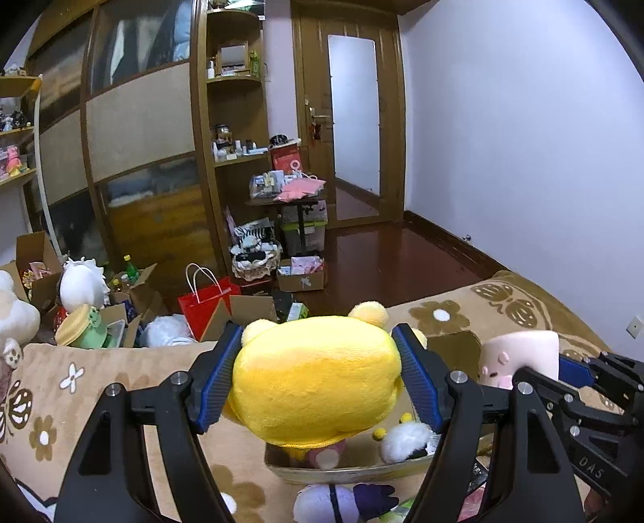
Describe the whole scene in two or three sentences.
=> A robot gripper with two black arms and blue pads is positioned around a yellow plush toy above a bed or similar surface covered in patterned fabric. Other soft toys, some in an open box, lie nearby, and cluttered cardboard boxes and bags stand behind. In the background are a large wardrobe with sliding doors, shelves, a wooden door with a tall glass or mirror panel, and a plain pale wall.
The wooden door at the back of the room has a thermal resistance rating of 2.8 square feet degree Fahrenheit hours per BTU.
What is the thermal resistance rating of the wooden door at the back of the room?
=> The wooden door's thermal resistance rating is 2.8 square feet degree Fahrenheit hours per BTU.
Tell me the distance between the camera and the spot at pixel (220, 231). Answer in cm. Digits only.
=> 121.8
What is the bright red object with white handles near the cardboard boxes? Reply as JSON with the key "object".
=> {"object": "bag"}
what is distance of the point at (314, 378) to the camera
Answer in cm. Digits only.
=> 8.6
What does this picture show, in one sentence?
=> A black gripper with blue pads is around a yellow plush toy in a cluttered bedroom-like room full of soft toys and boxes.
